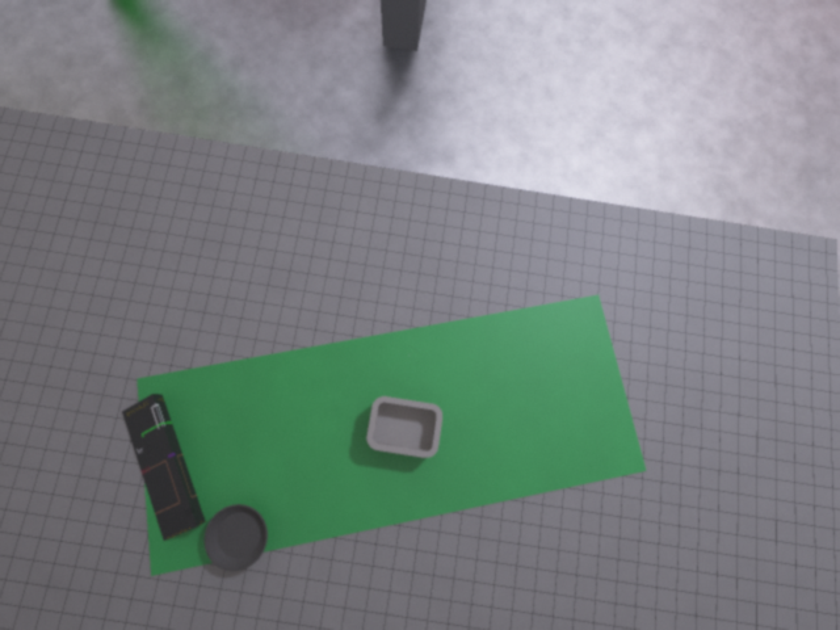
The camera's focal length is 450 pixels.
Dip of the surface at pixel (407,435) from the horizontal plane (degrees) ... 0
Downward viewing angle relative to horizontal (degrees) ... 79
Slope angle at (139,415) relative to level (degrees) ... 24
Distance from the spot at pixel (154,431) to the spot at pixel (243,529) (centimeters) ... 14.2
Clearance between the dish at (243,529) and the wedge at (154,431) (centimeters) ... 0.7
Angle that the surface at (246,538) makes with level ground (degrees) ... 0
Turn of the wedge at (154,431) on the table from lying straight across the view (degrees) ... 66
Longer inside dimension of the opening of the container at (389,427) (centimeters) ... 6.4
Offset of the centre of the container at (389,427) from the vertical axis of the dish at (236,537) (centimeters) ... 20.8
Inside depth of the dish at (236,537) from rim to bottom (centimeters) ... 0.9
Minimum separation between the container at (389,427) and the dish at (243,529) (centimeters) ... 13.4
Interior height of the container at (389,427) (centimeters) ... 2.3
